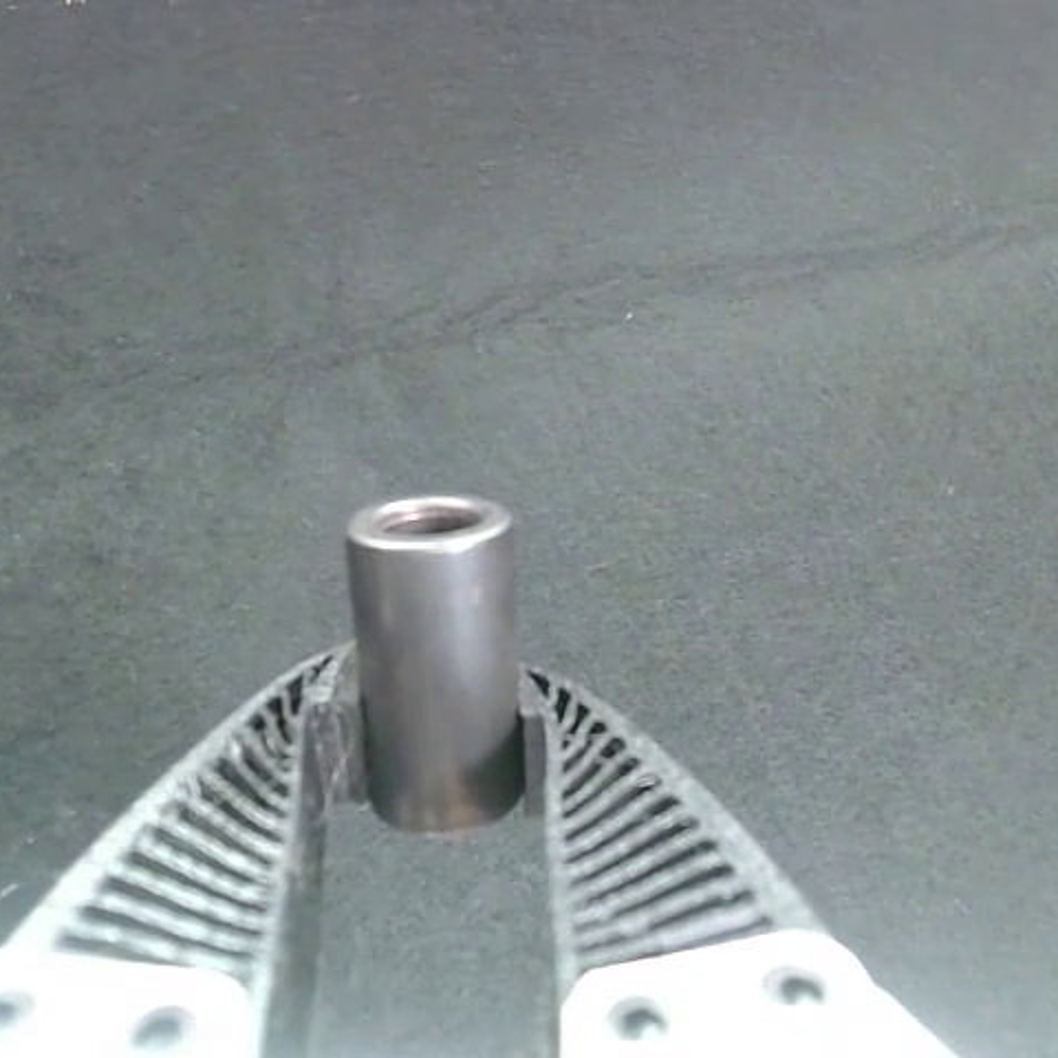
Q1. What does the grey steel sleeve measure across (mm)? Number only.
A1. 19

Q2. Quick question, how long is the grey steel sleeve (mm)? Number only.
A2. 39

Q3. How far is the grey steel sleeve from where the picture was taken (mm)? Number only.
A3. 110

